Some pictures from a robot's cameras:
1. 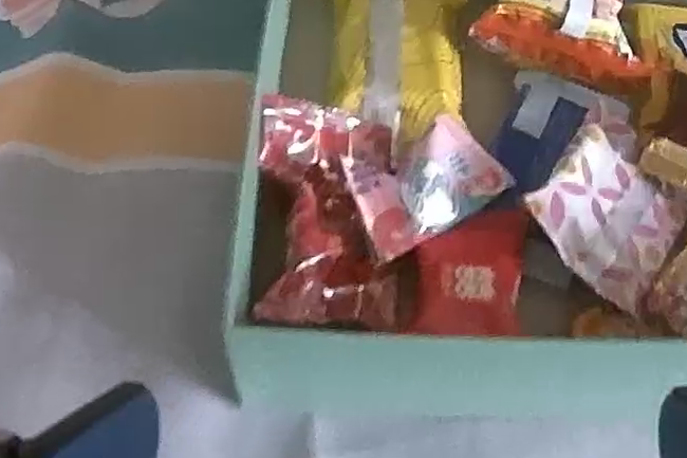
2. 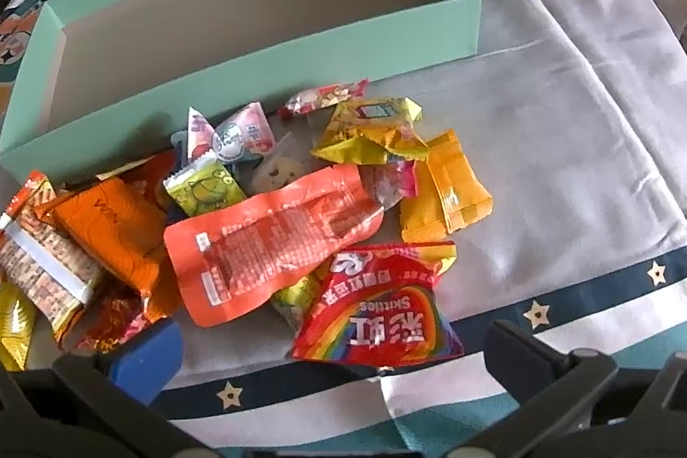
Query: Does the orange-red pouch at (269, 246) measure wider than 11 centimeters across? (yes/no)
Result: no
